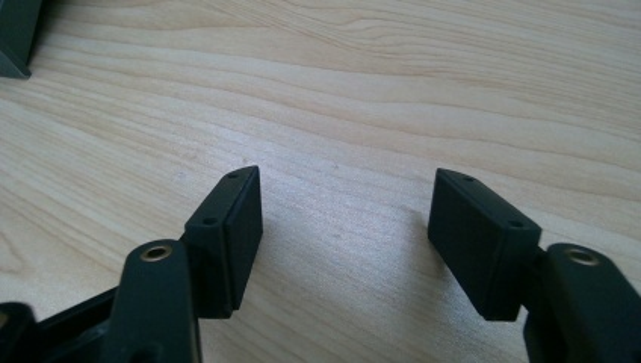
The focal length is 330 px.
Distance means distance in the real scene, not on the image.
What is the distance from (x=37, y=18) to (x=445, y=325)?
0.209 metres

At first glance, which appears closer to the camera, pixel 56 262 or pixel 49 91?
pixel 56 262

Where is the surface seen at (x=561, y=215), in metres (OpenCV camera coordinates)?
(0.083, 0.012, 0.113)

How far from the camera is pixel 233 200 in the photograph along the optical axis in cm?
7.4

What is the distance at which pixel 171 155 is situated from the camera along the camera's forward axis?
123 mm

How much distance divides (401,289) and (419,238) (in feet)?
0.060

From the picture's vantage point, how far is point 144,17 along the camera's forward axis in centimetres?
16.3

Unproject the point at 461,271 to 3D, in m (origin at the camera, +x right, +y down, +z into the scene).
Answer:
(0.034, 0.022, 0.079)

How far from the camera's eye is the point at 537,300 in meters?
0.066

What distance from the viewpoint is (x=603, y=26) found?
164mm

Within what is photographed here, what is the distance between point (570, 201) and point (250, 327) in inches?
4.57

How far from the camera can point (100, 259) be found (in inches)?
4.07

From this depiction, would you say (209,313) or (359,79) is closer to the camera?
(209,313)

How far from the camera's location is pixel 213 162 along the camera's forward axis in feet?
0.399

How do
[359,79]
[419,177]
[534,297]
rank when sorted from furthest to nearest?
[359,79] → [419,177] → [534,297]

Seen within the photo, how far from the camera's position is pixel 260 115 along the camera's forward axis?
5.22 inches

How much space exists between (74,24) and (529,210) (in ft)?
0.708

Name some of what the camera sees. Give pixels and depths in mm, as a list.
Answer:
- basket (17,37): 138 mm
